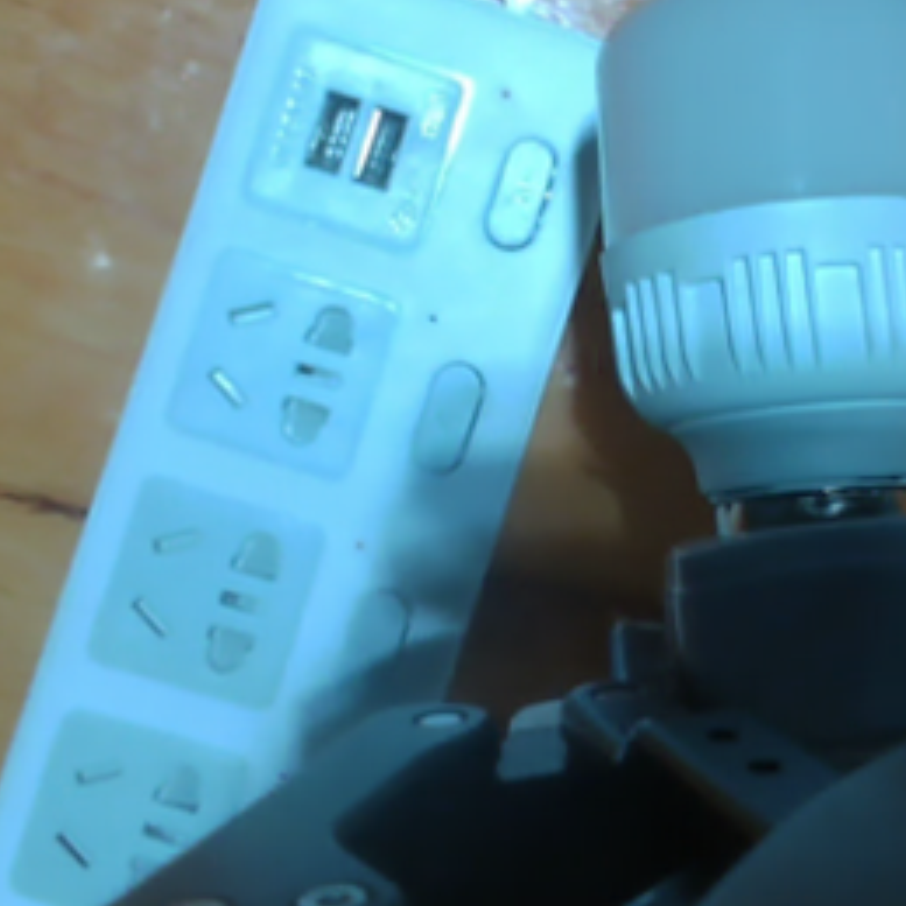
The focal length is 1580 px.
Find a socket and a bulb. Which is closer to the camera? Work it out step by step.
Socket: pixel (208, 592), depth ≈ 27.6 cm
Bulb: pixel (792, 257), depth ≈ 16.6 cm
Depths: 16.6 < 27.6
Answer: bulb
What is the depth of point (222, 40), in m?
0.307
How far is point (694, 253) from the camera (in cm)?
17.1
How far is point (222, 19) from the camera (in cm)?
30.7
